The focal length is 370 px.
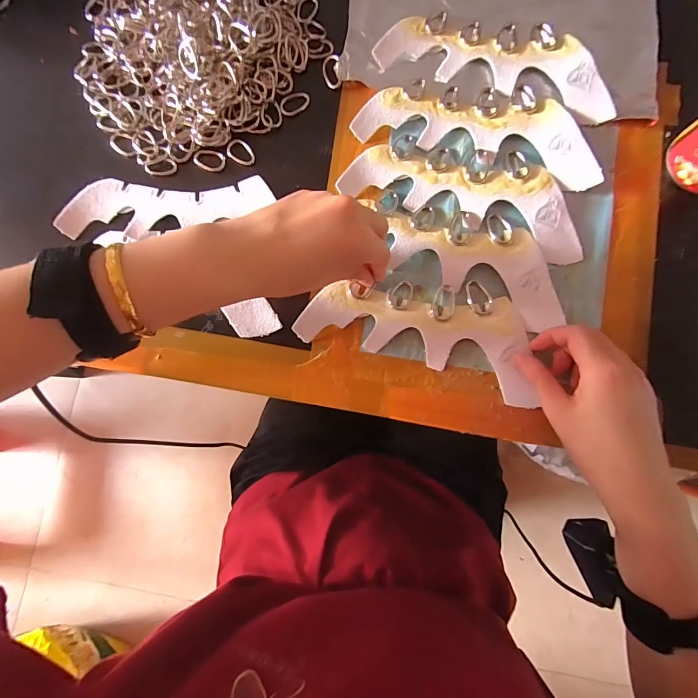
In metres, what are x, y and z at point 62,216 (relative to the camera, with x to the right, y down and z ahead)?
(-0.256, -0.118, 0.331)

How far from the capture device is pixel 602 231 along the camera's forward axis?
0.331m

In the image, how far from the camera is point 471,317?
0.320m

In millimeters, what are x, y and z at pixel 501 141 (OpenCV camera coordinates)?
(139, -190, 337)

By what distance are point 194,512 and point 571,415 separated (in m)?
1.029

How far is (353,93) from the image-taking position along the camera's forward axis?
0.350 meters

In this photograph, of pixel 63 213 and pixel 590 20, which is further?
pixel 590 20

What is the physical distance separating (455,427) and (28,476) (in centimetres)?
126.9

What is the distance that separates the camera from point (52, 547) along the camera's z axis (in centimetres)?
100.3

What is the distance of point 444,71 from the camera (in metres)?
0.348

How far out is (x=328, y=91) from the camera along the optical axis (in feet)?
1.156

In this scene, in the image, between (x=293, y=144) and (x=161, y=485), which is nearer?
(x=293, y=144)

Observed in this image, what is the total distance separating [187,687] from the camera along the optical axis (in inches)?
7.55

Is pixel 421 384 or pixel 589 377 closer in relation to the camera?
pixel 589 377

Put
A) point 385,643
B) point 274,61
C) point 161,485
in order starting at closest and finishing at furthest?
point 385,643
point 274,61
point 161,485

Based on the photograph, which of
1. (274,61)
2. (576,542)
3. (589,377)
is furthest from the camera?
(274,61)

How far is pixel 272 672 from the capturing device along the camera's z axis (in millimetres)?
210

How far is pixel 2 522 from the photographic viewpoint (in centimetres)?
102.5

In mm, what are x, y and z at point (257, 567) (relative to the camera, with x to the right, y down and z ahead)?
(-94, 226, 381)

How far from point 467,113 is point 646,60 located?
17.8cm

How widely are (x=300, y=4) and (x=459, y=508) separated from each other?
56.1 cm

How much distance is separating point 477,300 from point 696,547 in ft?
0.738

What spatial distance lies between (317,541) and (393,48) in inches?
19.02
